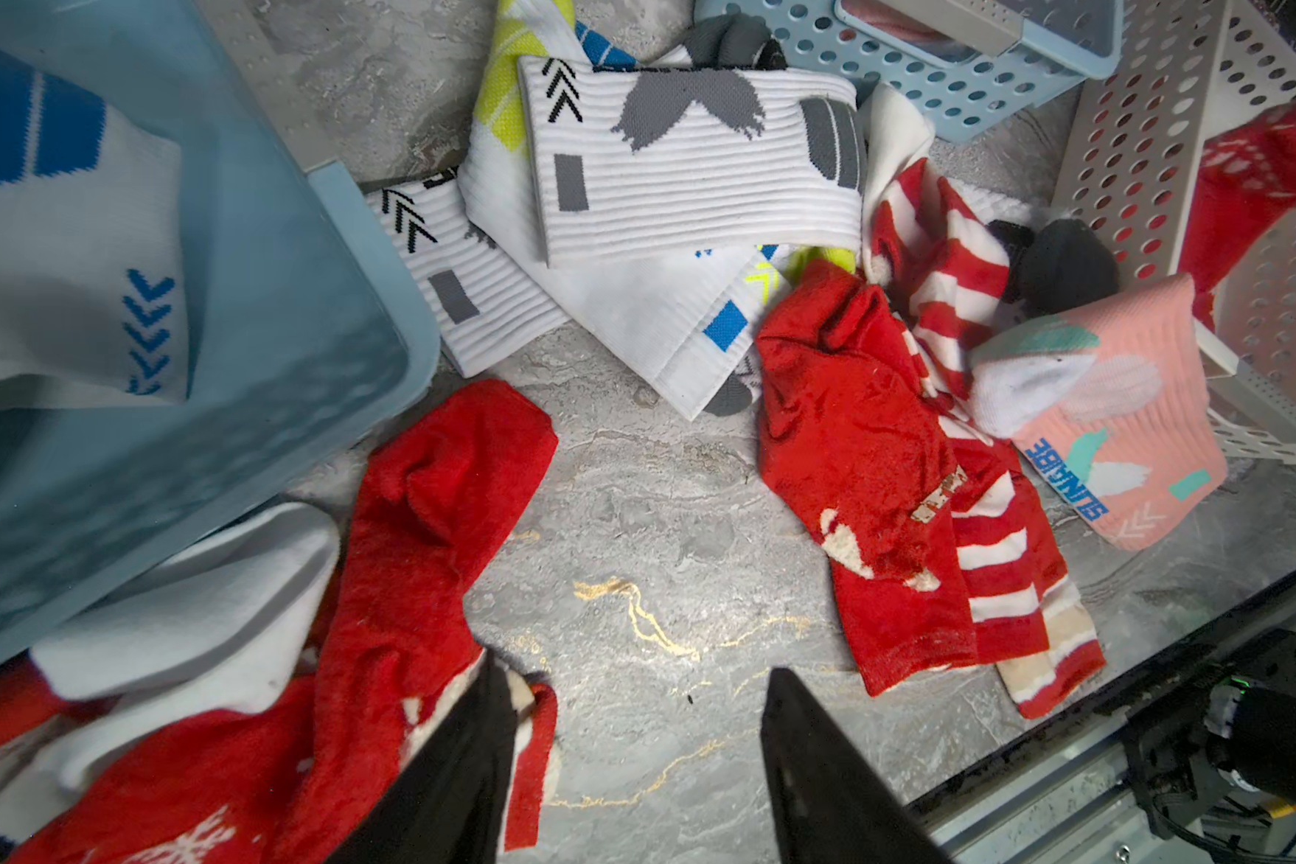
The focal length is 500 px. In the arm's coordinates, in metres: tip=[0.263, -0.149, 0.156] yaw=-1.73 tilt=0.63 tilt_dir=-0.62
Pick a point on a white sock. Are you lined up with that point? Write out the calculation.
White sock: pixel (57, 269)
Going straight down, the gripper lands at: (546, 562)
Offset right in the image ≈ -0.150 m
Offset up in the image ≈ 0.097 m
Image right, in the arm's axes = (cos(yaw), sin(yaw)) = (cos(-1.73), sin(-1.73)) = (-0.159, -0.987)
Image up, in the arm's axes = (-sin(yaw), cos(yaw)) = (0.987, -0.159)
Move = offset right × image right + offset up × image up = -0.150 × (-0.159, -0.987) + 0.097 × (0.987, -0.159) = (0.120, 0.133) m
Goal = tip + move = (0.263, -0.149) + (0.120, 0.133) = (0.383, -0.016) m
Distance to move = √(0.120² + 0.133²) = 0.179 m
Lined up (within 0.02 m)? 0.179 ≥ 0.02, so no
